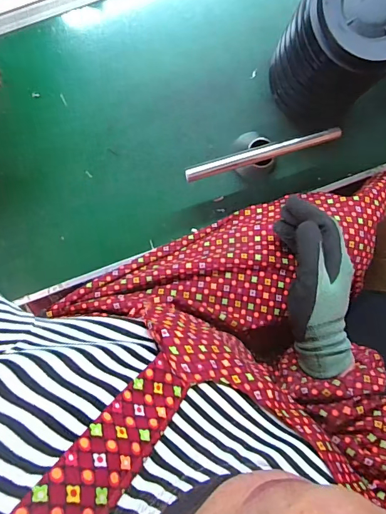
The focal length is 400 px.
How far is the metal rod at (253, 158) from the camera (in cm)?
50.1
